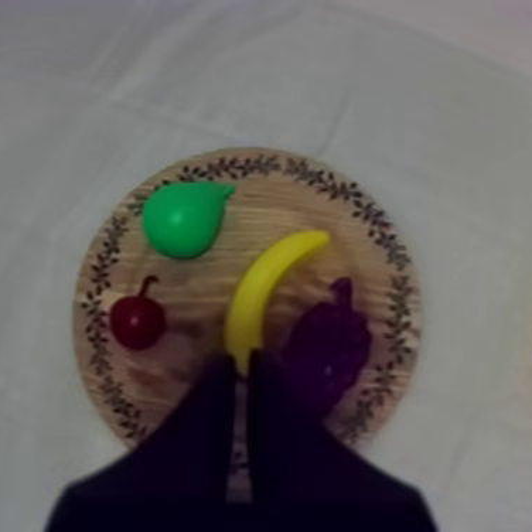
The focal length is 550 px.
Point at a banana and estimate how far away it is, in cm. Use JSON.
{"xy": [293, 248], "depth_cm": 45.9}
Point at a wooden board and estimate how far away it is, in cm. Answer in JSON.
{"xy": [293, 197], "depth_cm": 49.9}
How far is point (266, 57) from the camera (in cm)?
55.5
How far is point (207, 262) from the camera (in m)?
0.493
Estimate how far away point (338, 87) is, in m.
0.540
